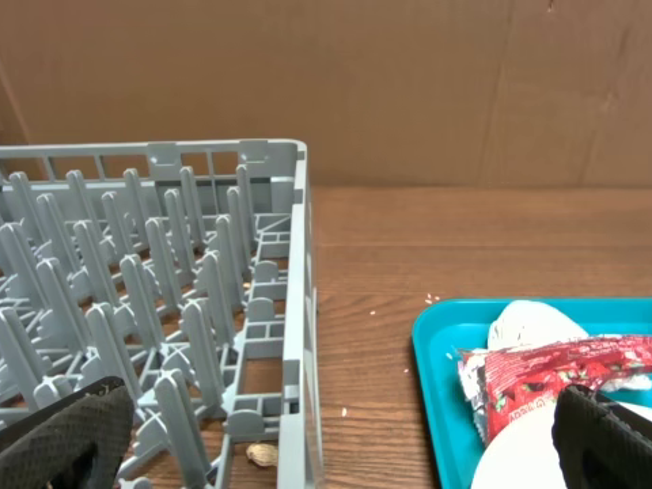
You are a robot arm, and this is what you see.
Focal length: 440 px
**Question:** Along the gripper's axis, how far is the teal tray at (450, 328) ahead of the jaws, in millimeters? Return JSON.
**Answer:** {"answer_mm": 224}

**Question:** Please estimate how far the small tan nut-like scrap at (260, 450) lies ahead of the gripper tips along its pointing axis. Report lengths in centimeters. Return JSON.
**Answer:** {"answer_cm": 10.3}

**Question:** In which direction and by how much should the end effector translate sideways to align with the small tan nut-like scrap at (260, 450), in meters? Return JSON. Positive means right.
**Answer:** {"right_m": -0.048}

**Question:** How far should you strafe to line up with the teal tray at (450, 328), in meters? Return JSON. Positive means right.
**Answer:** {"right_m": 0.086}

